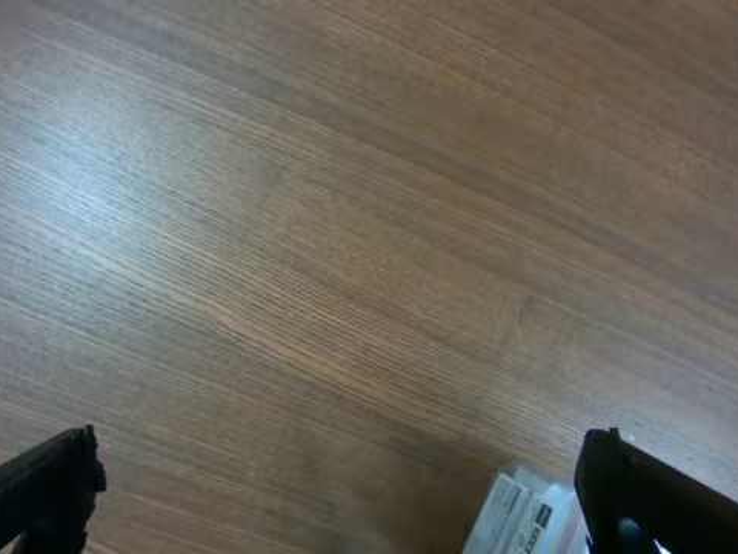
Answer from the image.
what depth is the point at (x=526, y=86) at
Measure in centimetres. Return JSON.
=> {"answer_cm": 33.1}
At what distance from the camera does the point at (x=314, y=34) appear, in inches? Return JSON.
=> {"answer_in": 11.9}
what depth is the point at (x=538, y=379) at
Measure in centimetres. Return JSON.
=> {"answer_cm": 31.1}
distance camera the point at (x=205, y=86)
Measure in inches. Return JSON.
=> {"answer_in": 11.1}
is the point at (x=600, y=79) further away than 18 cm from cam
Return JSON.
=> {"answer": true}
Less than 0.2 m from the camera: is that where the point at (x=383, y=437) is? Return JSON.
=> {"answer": false}
